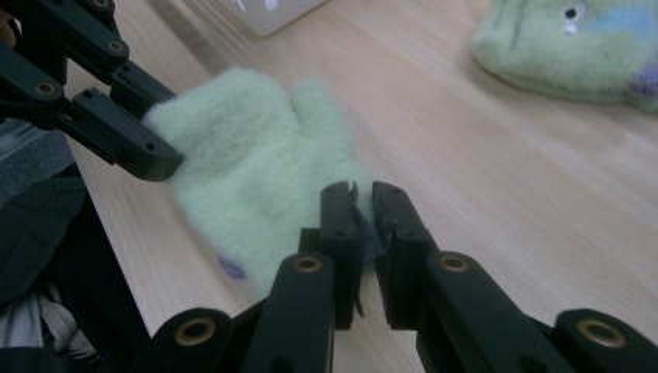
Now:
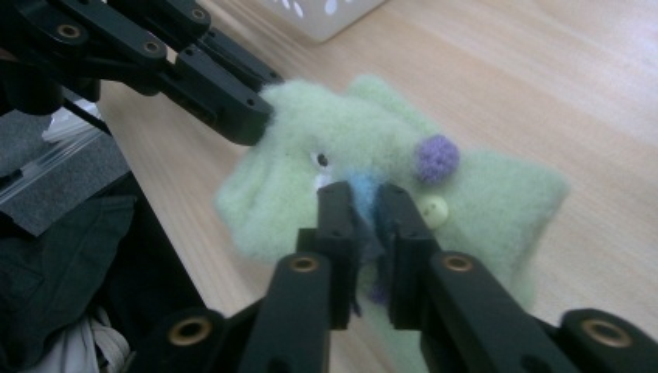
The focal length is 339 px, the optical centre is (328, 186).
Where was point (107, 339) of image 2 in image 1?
[54, 314]
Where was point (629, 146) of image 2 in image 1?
[522, 153]
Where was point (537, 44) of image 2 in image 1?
[462, 50]
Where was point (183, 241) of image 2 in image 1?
[114, 224]
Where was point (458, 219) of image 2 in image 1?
hidden
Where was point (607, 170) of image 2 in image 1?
[500, 173]
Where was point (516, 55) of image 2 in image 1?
[441, 59]
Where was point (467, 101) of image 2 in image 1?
[390, 102]
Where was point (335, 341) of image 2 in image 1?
hidden
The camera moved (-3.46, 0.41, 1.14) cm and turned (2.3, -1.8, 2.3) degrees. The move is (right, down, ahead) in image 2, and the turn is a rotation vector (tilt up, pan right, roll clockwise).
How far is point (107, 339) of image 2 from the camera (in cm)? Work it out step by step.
In image 1: (54, 314)
Lens distortion: small
With the camera's turn undone = (54, 314) rotated by (-2.3, 1.8, -2.3) degrees = (72, 337)
Disparity in x = 72 - 107 = -35 px
Pixels from centre = 72 - 328 = -256 px
Depth = (focal length · move right - pixels from centre · move ahead) / disparity = (339 · (-3.46) - (-256) · 1.14) / (-35) = (-1172.94 - (-291.84)) / (-35) = -881.1 / (-35) = 25.2 cm
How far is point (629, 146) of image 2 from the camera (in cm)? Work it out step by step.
In image 1: (522, 153)
Lens distortion: small
With the camera's turn undone = (522, 153) rotated by (-2.3, 1.8, -2.3) degrees = (534, 158)
Disparity in x = 534 - 629 = -95 px
Pixels from centre = 534 - 328 = 206 px
Depth = (focal length · move right - pixels from centre · move ahead) / disparity = (339 · (-3.46) - 206 · 1.14) / (-95) = (-1172.94 - 234.84) / (-95) = -1407.78 / (-95) = 14.8 cm
